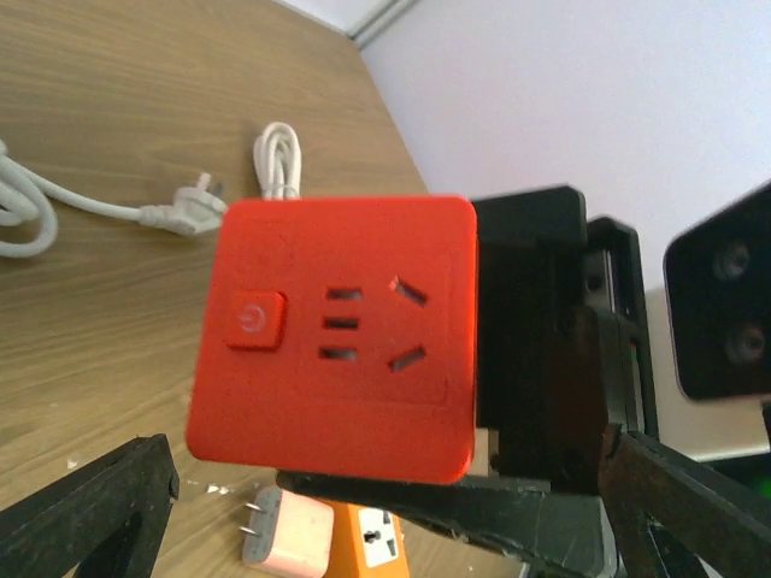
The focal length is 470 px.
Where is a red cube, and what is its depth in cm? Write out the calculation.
Pixel: (337, 331)
Endpoints: (327, 472), (348, 197)
Span in the image = sqrt((348 - 327)^2 + (472 - 197)^2) = 276 px
Actual span ≈ 5.4 cm
Distance from the camera = focal length * actual span / span in the image = 470 * 5.4 / 276 = 9.2 cm
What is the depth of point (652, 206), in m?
0.62
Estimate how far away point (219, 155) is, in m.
0.38
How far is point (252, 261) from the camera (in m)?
0.10
